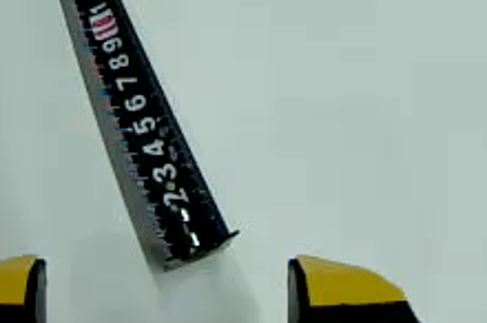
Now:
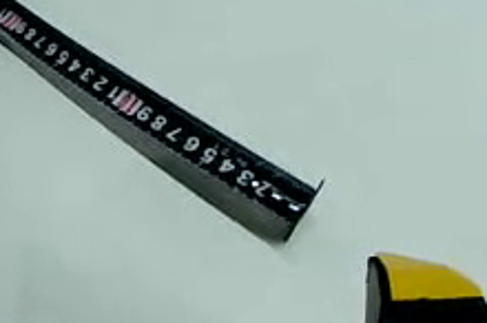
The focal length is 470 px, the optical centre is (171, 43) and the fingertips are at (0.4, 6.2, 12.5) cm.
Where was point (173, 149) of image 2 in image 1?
[111, 99]
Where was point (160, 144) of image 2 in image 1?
[102, 87]
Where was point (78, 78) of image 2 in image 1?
out of view
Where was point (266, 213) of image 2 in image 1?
[156, 231]
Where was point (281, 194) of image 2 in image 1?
[190, 216]
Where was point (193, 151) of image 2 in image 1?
[132, 112]
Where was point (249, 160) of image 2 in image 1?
[181, 155]
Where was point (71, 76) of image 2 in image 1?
out of view
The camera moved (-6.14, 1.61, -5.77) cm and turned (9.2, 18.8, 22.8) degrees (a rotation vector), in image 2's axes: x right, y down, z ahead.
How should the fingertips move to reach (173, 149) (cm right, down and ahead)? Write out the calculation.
Match in image 1: (111, 99)
Lens distortion: small
Without the rotation = (111, 99) rotated by (-9.2, -18.8, -22.8) degrees = (-13, 241)
Parallax in x = -13 - 173 = -186 px
Pixels from centre = -13 - 171 = -184 px
Depth = (focal length * move right - pixels from centre * move ahead) / parallax = (470 * (-6.14) - (-184) * (-5.77)) / (-186) = (-2885.8 - 1061.68) / (-186) = -3947.48 / (-186) = 21.2 cm
Right of the camera = (x - centre x) * depth / focal length = (173 - 171) * 21.2 / 470 = 0.1 cm
Down from the camera = (y - centre y) * depth / focal length = (149 - 43) * 21.2 / 470 = 4.8 cm
Offset = (right, down, depth) - fingertips = (0.1, 4.8, 21.2) - (0.4, 6.2, 12.5) = (-0.3, -1.4, 8.7) cm
If I closed now, would that point be between the fingertips? no
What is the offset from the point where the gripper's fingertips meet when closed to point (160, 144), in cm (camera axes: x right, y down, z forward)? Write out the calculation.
Match in image 1: (102, 87)
Lens distortion: small
Without the rotation = (102, 87) rotated by (-9.2, -18.8, -22.8) degrees = (-28, 233)
Parallax in x = -28 - 160 = -188 px
Pixels from centre = -28 - 171 = -199 px
Depth = (focal length * move right - pixels from centre * move ahead) / parallax = (470 * (-6.14) - (-199) * (-5.77)) / (-188) = (-2885.8 - 1148.23) / (-188) = -4034.03 / (-188) = 21.5 cm
Right of the camera = (x - centre x) * depth / focal length = (160 - 171) * 21.5 / 470 = -0.5 cm
Down from the camera = (y - centre y) * depth / focal length = (144 - 43) * 21.5 / 470 = 4.6 cm
Offset = (right, down, depth) - fingertips = (-0.5, 4.6, 21.5) - (0.4, 6.2, 12.5) = (-0.9, -1.6, 9.0) cm
If I closed now, would that point be between the fingertips? no
